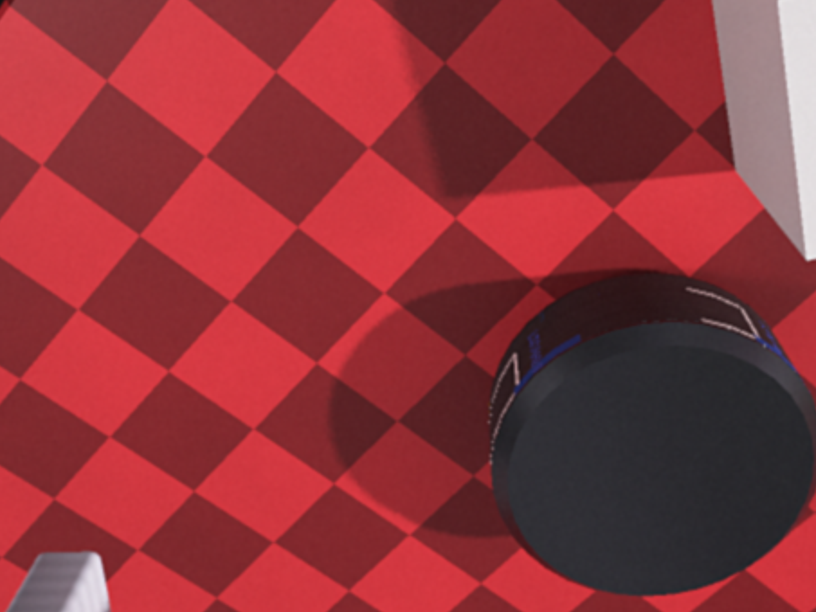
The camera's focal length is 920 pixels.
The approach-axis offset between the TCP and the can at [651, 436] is 105 mm.
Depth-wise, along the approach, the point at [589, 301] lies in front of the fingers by 126 mm.
